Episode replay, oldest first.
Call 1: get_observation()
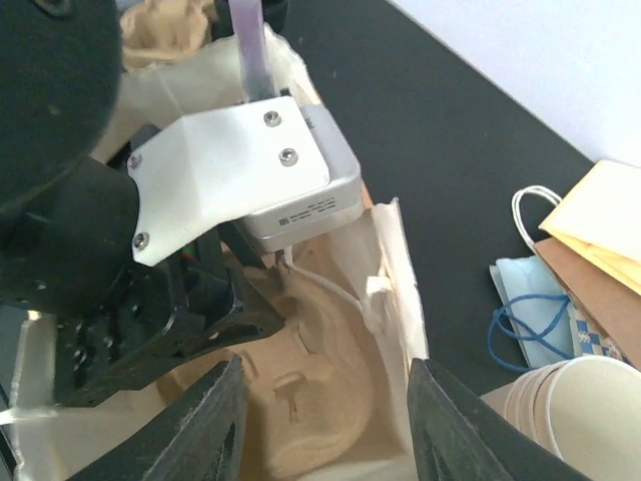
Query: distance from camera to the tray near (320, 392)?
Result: ~0.23 m
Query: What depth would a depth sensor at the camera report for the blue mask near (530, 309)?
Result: ~0.42 m
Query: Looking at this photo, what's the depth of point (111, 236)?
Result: ~0.13 m
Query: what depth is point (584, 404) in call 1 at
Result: ~0.28 m
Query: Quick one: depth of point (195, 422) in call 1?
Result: ~0.06 m
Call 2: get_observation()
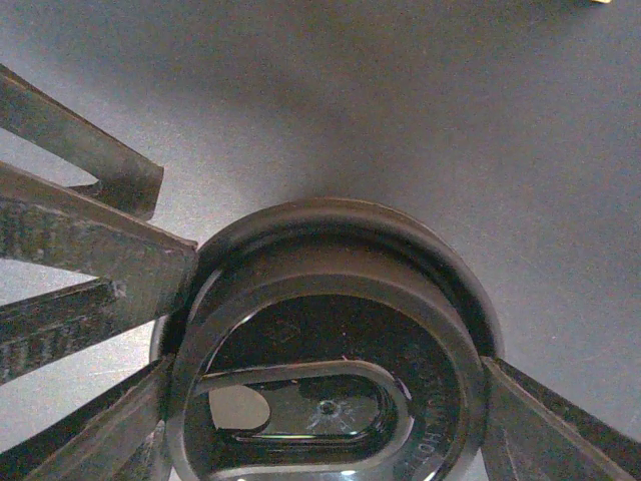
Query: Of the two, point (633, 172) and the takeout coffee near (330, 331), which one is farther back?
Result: point (633, 172)
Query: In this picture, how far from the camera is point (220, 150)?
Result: ~0.18 m
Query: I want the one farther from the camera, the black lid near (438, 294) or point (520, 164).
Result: point (520, 164)
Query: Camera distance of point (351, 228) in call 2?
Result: ~0.09 m
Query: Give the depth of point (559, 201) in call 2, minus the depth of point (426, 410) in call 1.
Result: 0.11 m
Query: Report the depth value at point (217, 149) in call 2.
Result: ~0.18 m
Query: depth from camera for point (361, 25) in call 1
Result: ~0.63 m
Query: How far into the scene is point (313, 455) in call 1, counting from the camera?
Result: ~0.22 m
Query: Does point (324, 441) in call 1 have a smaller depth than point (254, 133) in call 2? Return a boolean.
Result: false
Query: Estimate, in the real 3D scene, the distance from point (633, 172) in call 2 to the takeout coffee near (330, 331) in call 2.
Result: ~0.20 m
